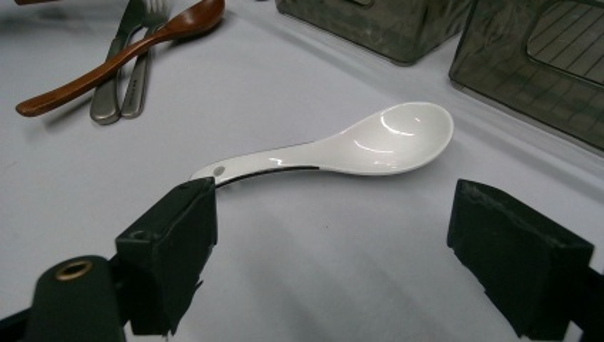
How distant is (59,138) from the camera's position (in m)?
0.20

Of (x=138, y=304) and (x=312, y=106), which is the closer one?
(x=138, y=304)

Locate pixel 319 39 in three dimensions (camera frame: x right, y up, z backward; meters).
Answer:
(0.014, 0.105, -0.247)

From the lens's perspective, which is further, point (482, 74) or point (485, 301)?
point (482, 74)

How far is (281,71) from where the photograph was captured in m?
0.22

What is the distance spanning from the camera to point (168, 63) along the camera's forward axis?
244 mm

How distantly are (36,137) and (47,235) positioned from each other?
3.41 inches

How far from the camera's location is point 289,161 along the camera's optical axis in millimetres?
150

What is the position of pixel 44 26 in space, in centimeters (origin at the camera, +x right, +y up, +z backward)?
(-25.7, 14.5, -30.8)

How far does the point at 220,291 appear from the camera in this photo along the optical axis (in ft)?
0.41

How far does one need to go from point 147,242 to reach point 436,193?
0.424 ft

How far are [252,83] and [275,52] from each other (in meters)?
0.04

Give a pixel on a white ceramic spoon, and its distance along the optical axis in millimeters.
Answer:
[356,146], 156 millimeters

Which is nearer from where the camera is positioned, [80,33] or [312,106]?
[312,106]

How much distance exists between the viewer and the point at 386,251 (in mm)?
131

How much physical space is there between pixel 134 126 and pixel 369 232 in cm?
16.0

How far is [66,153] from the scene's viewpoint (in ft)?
0.61

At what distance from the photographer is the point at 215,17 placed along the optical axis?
26.5 cm
